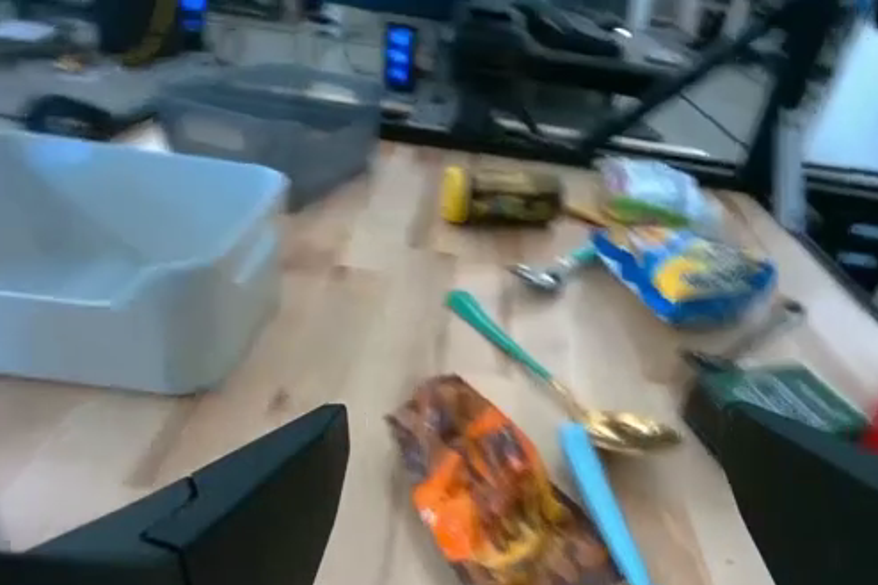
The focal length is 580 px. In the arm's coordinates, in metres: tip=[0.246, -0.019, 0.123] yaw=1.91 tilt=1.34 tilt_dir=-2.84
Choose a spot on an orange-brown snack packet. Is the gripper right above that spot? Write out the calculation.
Orange-brown snack packet: pixel (498, 498)
Spot straight below the gripper: below the picture
Error right in the picture ≈ 0.014 m
Error up in the picture ≈ 0.086 m
Picture right, in the arm's axes = (cos(yaw), sin(yaw)) = (cos(1.91), sin(1.91)) = (-0.333, 0.943)
Picture up, in the arm's axes = (-sin(yaw), cos(yaw)) = (-0.943, -0.333)
Move = error right × picture right + error up × picture up = 0.014 × (-0.333, 0.943) + 0.086 × (-0.943, -0.333) = (-0.086, -0.015) m
Goal = tip + move = (0.246, -0.019) + (-0.086, -0.015) = (0.160, -0.034) m
Distance to move = √((-0.086)² + (-0.015)²) = 0.087 m
Lined up (within 0.02 m)? 0.087 ≥ 0.02, so no
